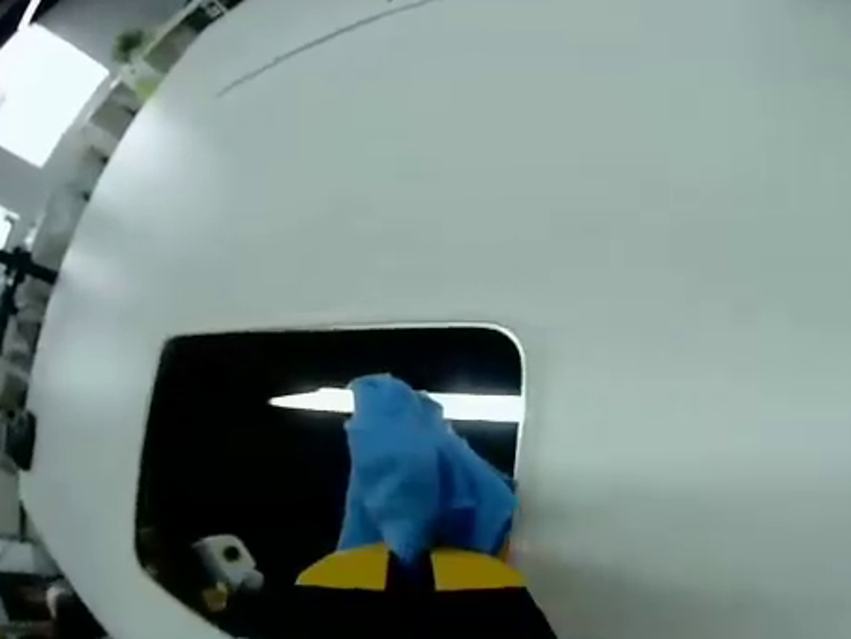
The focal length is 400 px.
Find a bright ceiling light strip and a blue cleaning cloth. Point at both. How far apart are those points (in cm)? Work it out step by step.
Bright ceiling light strip: at (467, 407), depth: about 13.5 cm
Blue cleaning cloth: at (426, 491), depth: about 10.5 cm
Gap across the image: about 2.6 cm
Depth gap = 13.5 - 10.5 = 3.0 cm
Straight-line distance = sqrt(gap across the image^2 + depth gap^2) = sqrt(2.6^2 + 3.0^2) = 4.0 cm
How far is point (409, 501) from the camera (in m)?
0.10
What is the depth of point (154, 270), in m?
0.29
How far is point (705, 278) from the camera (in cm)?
10.8
